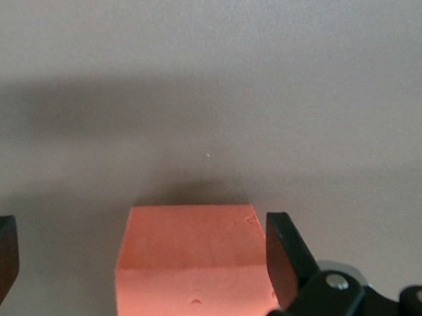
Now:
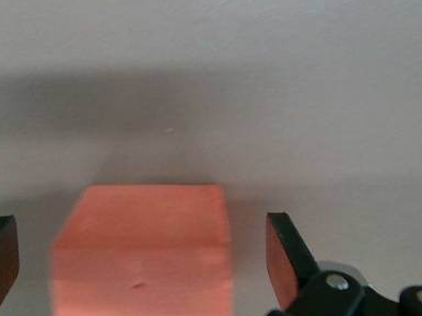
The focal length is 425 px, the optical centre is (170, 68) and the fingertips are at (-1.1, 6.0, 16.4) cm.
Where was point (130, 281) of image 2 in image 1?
[186, 297]
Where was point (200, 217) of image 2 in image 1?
[240, 236]
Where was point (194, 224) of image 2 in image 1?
[236, 242]
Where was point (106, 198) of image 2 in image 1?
[153, 219]
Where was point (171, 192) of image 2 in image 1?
[207, 211]
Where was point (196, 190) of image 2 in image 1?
[233, 210]
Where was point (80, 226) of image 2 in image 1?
[134, 247]
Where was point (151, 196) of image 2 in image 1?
[190, 215]
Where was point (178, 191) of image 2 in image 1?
[217, 211]
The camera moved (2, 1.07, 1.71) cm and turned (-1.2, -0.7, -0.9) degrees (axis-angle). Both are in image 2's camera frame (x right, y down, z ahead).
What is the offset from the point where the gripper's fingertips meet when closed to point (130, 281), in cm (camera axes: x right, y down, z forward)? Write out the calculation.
Same point in image 1: (186, 297)
Lens distortion: small
Without the rotation = (186, 297) rotated by (1.2, 0.7, 0.9) degrees = (188, 286)
Parallax in x = 188 - 130 = 58 px
Pixels from centre = 188 - 170 = 18 px
Depth = (focal length * move right - pixels from centre * move ahead) / parallax = (425 * 2 - 18 * 1.71) / 58 = (850 - 30.78) / 58 = 819.22 / 58 = 14.1 cm
Right of the camera = (x - centre x) * depth / focal length = (130 - 170) * 14.1 / 425 = -1.3 cm
Down from the camera = (y - centre y) * depth / focal length = (281 - 68) * 14.1 / 425 = 7.1 cm
From the fingertips = (right, down, depth) - fingertips = (-1.3, 7.1, 14.1) - (-1.1, 6.0, 16.4) = (-0.2, 1.1, -2.3) cm
Between the fingers? yes
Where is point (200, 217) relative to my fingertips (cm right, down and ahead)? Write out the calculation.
Same point in image 1: (240, 236)
Lens distortion: small
Without the rotation = (240, 236) rotated by (1.2, 0.7, 0.9) degrees = (242, 227)
Parallax in x = 242 - 200 = 42 px
Pixels from centre = 242 - 170 = 72 px
Depth = (focal length * move right - pixels from centre * move ahead) / parallax = (425 * 2 - 72 * 1.71) / 42 = (850 - 123.12) / 42 = 726.88 / 42 = 17.3 cm
Right of the camera = (x - centre x) * depth / focal length = (200 - 170) * 17.3 / 425 = 1.2 cm
Down from the camera = (y - centre y) * depth / focal length = (217 - 68) * 17.3 / 425 = 6.1 cm
From the fingertips = (right, down, depth) - fingertips = (1.2, 6.1, 17.3) - (-1.1, 6.0, 16.4) = (2.3, 0.1, 0.9) cm
Between the fingers? maybe
